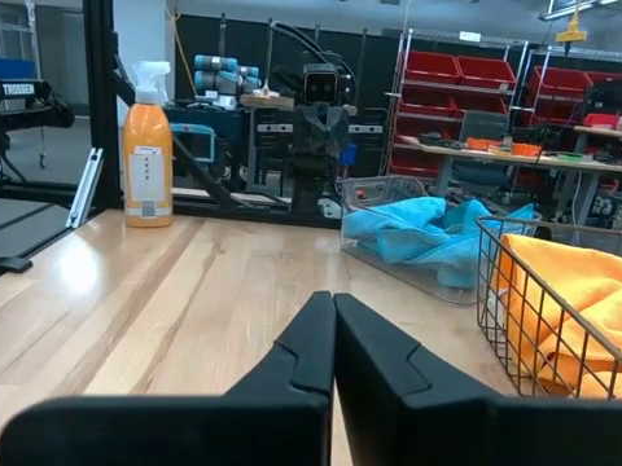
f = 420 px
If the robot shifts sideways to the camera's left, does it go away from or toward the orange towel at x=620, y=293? Away from.
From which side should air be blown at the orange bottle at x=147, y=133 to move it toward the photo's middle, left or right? Left.
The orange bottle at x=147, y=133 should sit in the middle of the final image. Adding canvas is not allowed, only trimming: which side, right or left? Right.
